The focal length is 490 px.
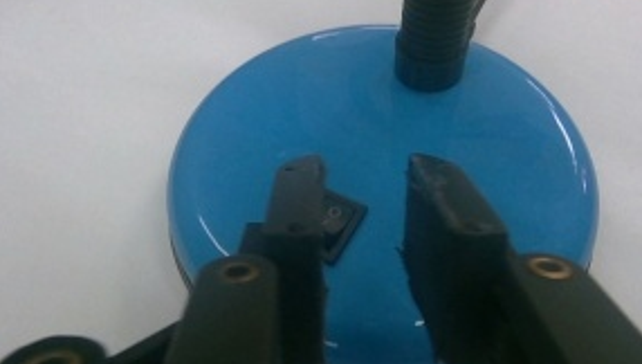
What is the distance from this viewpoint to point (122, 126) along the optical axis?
0.657 ft

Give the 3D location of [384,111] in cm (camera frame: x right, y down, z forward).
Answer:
(2.2, -2.4, 16.5)

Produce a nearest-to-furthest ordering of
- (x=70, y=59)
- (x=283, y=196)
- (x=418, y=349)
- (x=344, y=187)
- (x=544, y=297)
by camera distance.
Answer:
(x=544, y=297) → (x=283, y=196) → (x=418, y=349) → (x=344, y=187) → (x=70, y=59)

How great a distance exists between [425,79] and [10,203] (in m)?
0.156

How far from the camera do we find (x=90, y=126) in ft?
0.659

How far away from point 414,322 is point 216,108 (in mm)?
97

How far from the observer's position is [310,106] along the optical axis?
16.8cm

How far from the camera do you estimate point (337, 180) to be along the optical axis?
0.149 meters

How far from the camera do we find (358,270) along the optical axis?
13.1cm

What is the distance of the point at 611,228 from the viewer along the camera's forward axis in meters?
0.163

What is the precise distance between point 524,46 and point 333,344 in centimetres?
16.6

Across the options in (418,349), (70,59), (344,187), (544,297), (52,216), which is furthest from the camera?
(70,59)

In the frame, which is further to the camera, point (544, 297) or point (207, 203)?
point (207, 203)

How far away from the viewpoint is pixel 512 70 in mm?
176

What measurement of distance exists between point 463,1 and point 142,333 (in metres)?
0.141

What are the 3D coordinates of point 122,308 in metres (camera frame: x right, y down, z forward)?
(-0.063, 0.040, 0.154)

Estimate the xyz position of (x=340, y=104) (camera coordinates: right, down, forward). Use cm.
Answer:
(0.7, -2.6, 16.8)

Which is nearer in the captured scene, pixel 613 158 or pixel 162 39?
pixel 613 158

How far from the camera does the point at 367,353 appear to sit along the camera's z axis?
12.4cm

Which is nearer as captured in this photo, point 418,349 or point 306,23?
point 418,349

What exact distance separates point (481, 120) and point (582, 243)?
5.0cm

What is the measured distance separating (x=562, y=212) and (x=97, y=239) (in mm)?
151

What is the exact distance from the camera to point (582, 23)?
22.7 cm
